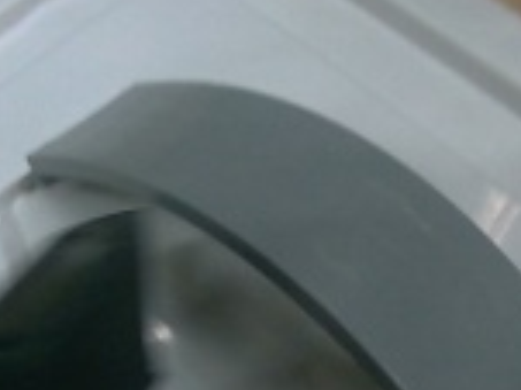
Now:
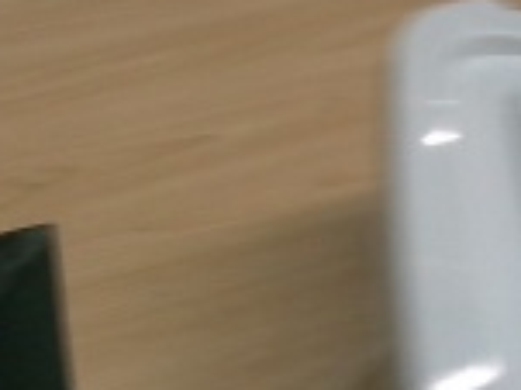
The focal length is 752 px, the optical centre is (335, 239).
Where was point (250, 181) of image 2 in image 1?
out of view
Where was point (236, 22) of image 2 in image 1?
out of view
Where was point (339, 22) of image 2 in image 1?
out of view
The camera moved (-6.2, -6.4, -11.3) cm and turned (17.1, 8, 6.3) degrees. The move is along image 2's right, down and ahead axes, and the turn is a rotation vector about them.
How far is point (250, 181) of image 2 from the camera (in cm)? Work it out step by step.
In image 1: out of view, so can't triangulate
Depth by eye ≈ 36.8 cm
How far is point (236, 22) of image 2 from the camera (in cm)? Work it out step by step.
In image 1: out of view, so can't triangulate
Depth by eye ≈ 46.8 cm
